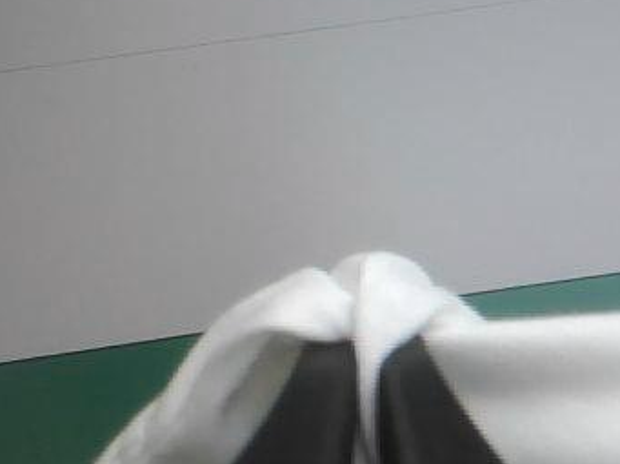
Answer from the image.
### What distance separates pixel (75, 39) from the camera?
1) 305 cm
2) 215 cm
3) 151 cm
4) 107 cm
4) 107 cm

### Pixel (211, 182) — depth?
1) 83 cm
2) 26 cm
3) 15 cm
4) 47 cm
1) 83 cm

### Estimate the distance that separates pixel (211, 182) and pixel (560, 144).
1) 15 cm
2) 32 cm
2) 32 cm

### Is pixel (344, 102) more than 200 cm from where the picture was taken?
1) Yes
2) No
2) No

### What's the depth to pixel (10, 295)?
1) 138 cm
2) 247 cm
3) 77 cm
3) 77 cm

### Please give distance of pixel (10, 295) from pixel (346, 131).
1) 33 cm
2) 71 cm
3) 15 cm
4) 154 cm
1) 33 cm

